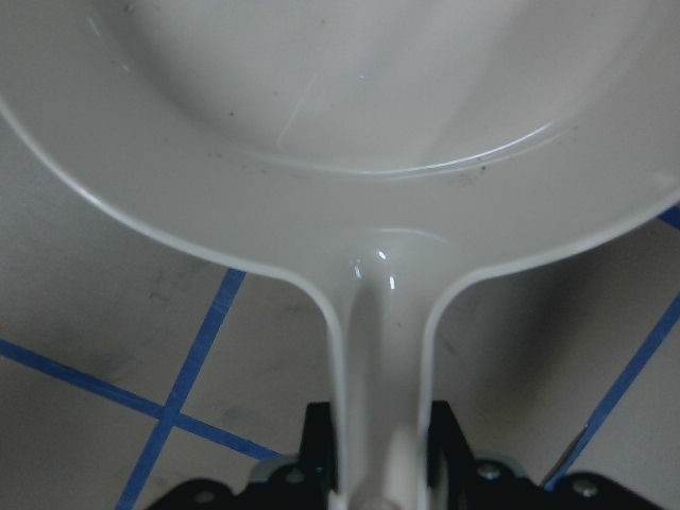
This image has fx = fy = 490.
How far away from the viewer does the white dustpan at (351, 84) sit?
That's 168 millimetres.
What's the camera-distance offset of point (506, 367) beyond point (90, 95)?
Roughly 147 millimetres.
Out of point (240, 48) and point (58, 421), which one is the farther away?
The farther one is point (58, 421).
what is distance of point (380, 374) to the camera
About 140 millimetres.
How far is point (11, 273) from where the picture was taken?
Roughly 265 millimetres from the viewpoint.
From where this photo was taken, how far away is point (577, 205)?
Roughly 136 millimetres.
